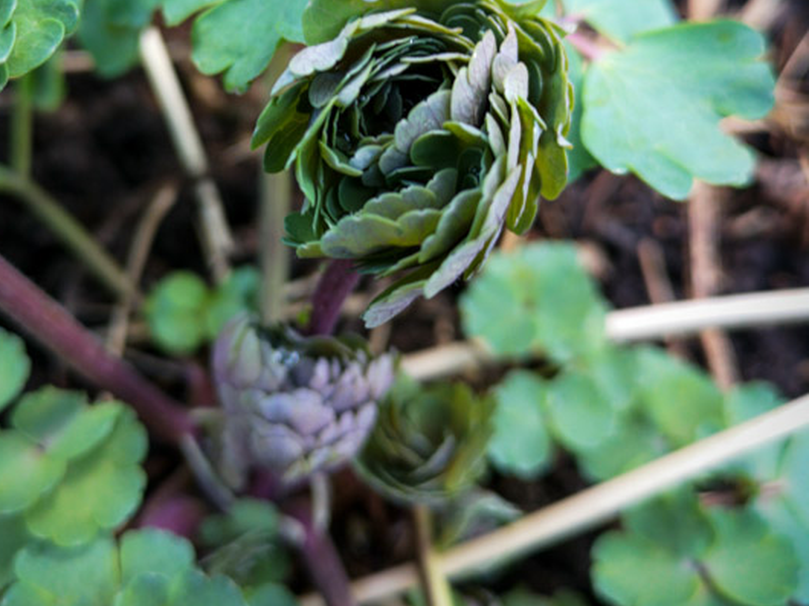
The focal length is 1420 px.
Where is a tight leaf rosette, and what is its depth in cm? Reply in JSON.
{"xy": [419, 127], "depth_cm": 12.9}
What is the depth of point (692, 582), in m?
0.178
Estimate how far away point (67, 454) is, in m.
0.164
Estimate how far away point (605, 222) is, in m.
0.233
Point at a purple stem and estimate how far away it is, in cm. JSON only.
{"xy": [58, 332], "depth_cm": 16.9}
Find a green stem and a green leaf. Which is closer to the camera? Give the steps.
Green stem: pixel (438, 596), depth ≈ 18.2 cm
Green leaf: pixel (676, 104), depth ≈ 16.0 cm
Depths: 16.0 < 18.2
Answer: green leaf
